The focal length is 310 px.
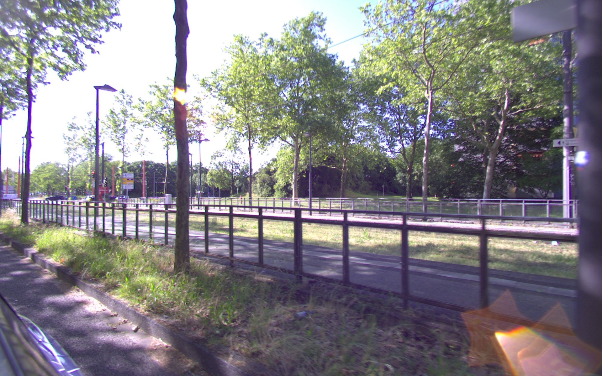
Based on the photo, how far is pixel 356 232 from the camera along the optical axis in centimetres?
1145

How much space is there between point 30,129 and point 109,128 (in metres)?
26.8

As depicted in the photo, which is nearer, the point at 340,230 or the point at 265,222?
the point at 340,230

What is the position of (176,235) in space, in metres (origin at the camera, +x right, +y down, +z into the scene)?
(-3.33, 1.30, 8.64)

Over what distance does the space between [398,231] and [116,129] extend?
35199 mm

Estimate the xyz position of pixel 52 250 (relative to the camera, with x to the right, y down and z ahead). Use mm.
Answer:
(-5428, 1386, 6970)

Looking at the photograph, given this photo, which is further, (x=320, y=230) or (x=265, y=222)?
(x=265, y=222)

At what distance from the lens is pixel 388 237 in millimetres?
10160

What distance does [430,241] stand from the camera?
9.14m

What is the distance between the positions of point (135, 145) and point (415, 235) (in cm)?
3838

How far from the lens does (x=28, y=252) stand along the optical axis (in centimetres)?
746

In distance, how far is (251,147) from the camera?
38.7 meters

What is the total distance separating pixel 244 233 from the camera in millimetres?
11565

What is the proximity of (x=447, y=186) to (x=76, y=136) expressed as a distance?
5601 centimetres

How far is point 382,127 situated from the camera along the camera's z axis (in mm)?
38372

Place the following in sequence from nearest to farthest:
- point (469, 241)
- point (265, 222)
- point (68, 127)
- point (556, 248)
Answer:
point (556, 248)
point (469, 241)
point (265, 222)
point (68, 127)

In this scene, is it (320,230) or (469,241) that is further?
(320,230)

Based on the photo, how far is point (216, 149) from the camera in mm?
66476

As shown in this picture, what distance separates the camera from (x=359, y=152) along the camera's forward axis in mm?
43948

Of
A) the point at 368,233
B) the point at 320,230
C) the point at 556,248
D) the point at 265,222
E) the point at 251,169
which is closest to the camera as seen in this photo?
the point at 556,248

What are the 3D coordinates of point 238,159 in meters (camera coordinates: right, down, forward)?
(-12.12, -5.66, 65.25)

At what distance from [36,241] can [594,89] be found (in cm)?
1159

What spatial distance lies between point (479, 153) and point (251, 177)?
131 feet
